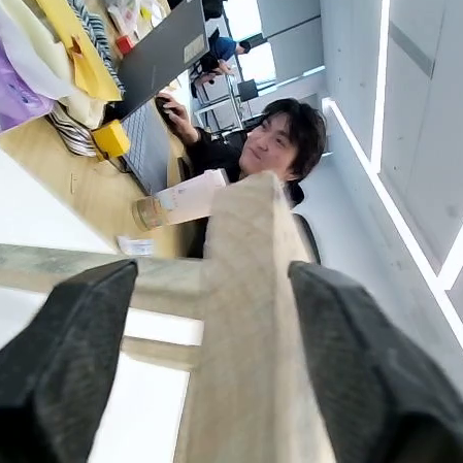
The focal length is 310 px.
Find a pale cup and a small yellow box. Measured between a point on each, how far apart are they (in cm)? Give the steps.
Pale cup: at (178, 201), depth ≈ 57.8 cm
Small yellow box: at (110, 138), depth ≈ 49.7 cm
Difference in the image plane ≈ 13.6 cm
Depth difference = 57.8 - 49.7 = 8.1 cm
Distance = √(difference in the image plane² + depth difference²) = √(13.6² + 8.1²) = 15.8 cm
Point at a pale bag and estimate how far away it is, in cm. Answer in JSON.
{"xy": [20, 29], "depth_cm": 30.2}
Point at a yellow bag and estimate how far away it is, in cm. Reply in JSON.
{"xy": [72, 29], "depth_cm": 41.3}
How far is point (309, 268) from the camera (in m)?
0.086
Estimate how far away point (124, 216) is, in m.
0.547
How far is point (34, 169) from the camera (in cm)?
36.9
